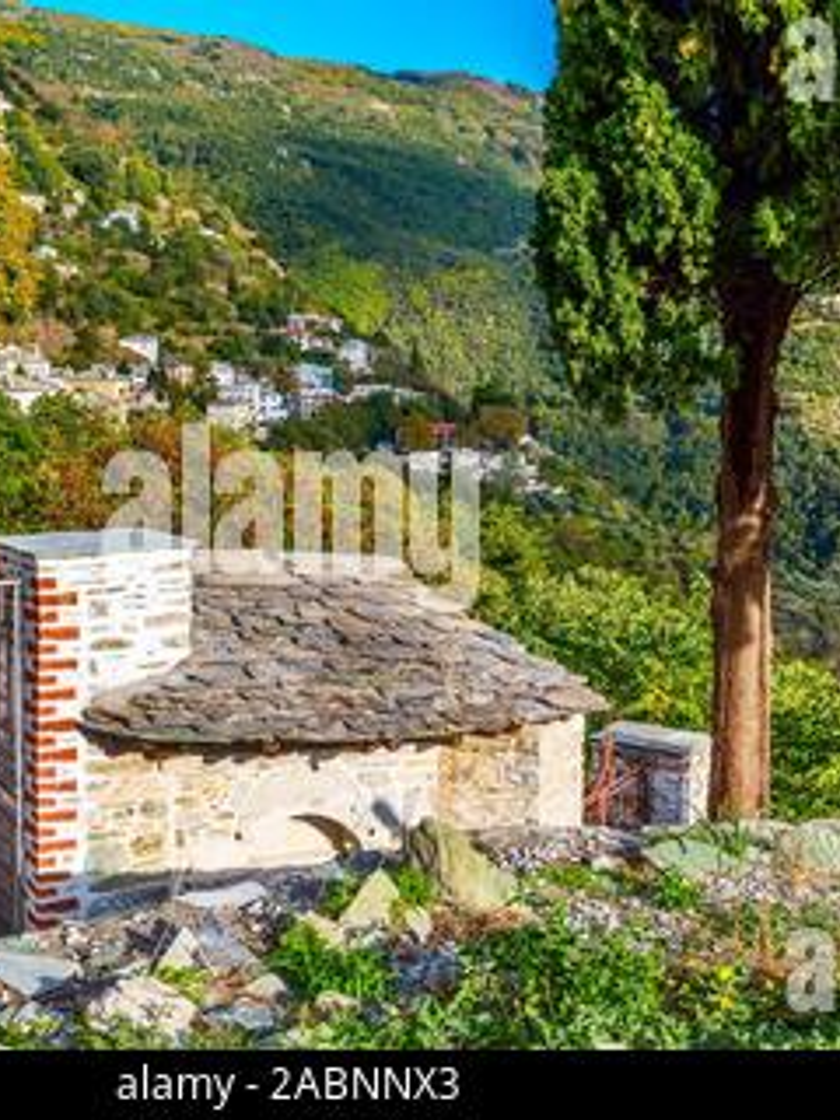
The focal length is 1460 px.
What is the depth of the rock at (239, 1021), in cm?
476.6
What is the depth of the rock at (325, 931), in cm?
547.7
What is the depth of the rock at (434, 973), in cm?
515.2
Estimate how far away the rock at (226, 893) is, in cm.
609.0
